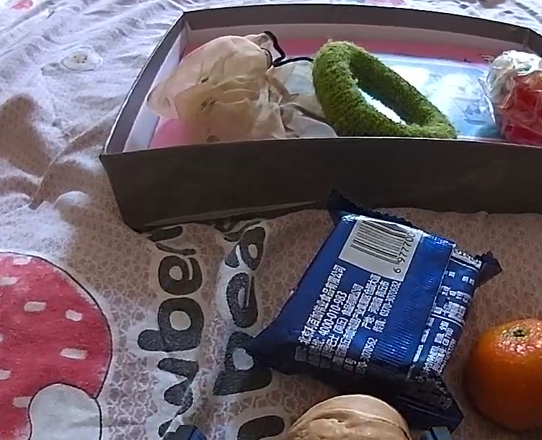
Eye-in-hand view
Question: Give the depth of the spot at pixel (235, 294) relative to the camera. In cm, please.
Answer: That's 14.3 cm.

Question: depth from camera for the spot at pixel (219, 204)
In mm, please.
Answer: Maybe 181 mm.

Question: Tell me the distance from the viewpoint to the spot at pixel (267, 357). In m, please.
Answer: 0.132 m.

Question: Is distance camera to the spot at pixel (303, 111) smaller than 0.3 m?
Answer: yep

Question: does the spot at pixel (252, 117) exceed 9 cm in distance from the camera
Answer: yep

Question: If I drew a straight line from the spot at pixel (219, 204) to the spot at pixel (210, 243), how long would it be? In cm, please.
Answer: 1.8 cm or so.

